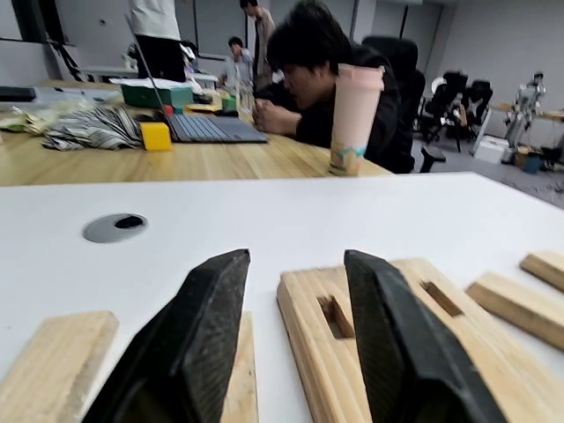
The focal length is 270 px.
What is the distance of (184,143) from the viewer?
57.5 cm

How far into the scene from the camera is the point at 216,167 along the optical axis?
472mm

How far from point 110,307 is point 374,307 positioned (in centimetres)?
20.0

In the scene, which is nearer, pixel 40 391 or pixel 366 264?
pixel 366 264

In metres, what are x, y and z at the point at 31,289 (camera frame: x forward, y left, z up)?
(0.200, 0.195, -0.044)

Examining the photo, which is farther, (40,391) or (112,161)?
(112,161)

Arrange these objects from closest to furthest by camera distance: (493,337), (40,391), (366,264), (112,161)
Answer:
(366,264) → (40,391) → (493,337) → (112,161)

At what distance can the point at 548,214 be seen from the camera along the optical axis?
0.45 m

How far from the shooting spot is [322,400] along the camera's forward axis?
0.439ft

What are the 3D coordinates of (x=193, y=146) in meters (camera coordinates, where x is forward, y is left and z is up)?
(0.560, 0.202, 0.177)

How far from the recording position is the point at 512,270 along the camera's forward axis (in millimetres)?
289

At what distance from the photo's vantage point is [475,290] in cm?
23.5

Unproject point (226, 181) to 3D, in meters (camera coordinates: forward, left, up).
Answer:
(0.402, 0.096, 0.075)

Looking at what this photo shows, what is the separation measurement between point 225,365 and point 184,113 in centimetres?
97.7

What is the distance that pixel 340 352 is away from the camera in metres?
0.15

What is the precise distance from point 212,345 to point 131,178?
1.354 feet

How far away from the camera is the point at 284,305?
0.642 ft

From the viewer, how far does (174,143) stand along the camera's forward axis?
56.6 centimetres

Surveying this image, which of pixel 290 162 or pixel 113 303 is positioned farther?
pixel 290 162

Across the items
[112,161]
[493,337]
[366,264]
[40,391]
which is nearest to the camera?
[366,264]

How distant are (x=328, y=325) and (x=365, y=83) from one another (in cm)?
43.7

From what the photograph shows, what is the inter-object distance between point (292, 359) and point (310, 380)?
2.8 centimetres

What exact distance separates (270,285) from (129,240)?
0.491 ft
